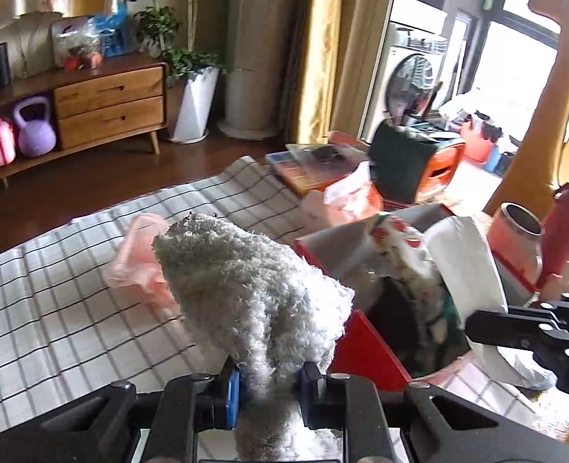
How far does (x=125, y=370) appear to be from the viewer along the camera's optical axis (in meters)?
0.361

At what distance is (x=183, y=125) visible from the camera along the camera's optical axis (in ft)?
5.802

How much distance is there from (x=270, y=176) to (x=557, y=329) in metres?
0.587

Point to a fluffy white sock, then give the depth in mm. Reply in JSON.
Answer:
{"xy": [254, 299], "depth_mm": 137}

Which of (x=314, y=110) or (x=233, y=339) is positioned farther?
(x=314, y=110)

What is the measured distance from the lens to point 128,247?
1.254ft

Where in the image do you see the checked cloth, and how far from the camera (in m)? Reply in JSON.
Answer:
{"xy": [31, 299], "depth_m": 0.409}

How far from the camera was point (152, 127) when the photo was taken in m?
1.614

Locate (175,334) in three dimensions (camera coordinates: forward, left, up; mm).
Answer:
(411, 131, -123)

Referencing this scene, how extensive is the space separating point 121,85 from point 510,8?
111.75 inches

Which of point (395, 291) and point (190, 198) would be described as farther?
point (190, 198)

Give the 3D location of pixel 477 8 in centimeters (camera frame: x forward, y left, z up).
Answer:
(214.4, -149.6, 177.7)

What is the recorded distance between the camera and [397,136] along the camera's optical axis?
670 millimetres

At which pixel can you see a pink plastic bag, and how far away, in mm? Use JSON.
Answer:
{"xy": [133, 260], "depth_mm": 398}

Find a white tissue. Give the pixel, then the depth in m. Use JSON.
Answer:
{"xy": [467, 260], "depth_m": 0.192}

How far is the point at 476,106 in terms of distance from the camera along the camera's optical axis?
2.585 m

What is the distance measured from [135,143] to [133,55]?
1.544ft

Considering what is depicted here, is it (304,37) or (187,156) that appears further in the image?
(187,156)

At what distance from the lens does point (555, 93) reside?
2.829ft

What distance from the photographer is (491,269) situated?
0.183 m

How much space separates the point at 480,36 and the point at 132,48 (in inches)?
102.03
